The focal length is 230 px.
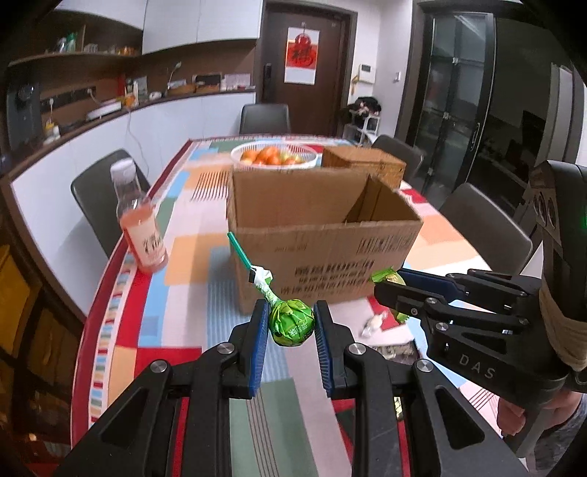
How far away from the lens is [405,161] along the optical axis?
2.634 ft

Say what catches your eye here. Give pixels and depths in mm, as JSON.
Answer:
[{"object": "patchwork table", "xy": [176, 257], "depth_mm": 380}, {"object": "green lollipop", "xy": [292, 322], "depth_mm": 109}]

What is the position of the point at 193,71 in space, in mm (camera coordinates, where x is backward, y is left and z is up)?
(-1467, 908, 1661)

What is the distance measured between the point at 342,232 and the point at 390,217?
0.460 ft

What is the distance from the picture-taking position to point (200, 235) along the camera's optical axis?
17.03 inches

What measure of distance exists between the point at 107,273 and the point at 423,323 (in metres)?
0.479

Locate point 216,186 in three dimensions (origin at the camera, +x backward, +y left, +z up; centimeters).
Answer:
(-59.5, 21.0, 17.7)

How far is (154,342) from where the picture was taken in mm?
252

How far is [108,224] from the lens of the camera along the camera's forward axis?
58.5cm

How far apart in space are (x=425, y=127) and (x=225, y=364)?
2.135 m

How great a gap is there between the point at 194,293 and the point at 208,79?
83.22 inches

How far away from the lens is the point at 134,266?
34.7 cm

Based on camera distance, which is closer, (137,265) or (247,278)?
(247,278)

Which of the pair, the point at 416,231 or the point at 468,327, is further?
the point at 416,231

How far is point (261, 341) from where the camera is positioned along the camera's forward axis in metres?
0.092

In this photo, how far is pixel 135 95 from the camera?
1.076 metres

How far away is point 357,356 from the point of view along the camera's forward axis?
7.5 cm

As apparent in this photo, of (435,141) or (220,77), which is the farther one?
(220,77)
